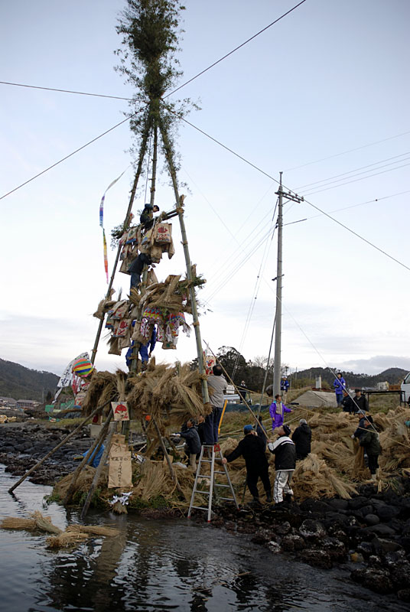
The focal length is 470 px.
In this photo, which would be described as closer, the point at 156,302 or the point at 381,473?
the point at 156,302

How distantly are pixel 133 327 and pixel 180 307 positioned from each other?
1.36m

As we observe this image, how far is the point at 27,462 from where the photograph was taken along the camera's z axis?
19625 mm

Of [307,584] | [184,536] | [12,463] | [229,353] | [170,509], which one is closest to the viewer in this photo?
[307,584]

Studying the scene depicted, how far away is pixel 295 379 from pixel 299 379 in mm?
670

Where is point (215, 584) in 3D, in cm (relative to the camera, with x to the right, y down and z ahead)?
(13, 352, 600)

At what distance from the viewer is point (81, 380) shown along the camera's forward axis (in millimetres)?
11078

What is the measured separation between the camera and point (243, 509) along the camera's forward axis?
9641 mm

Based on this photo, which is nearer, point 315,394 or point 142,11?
point 142,11

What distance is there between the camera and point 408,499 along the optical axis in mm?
10086

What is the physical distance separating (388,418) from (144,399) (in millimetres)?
8625

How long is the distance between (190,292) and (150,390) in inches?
87.0

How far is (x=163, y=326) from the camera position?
1035cm

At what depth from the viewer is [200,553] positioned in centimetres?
717

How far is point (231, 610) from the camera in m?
5.29

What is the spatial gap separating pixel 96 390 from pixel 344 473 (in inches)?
280

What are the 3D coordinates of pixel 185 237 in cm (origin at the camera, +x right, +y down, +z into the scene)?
(-43, -152, 1052)

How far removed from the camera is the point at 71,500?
10336 mm

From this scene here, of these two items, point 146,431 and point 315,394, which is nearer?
point 146,431

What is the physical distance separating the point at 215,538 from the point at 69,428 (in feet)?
96.4

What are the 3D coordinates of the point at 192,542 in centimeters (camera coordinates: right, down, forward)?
(-21, 388, 780)

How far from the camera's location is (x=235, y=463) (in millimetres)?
12570

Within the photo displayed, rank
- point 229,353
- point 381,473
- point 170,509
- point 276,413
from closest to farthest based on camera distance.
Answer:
point 170,509, point 381,473, point 276,413, point 229,353
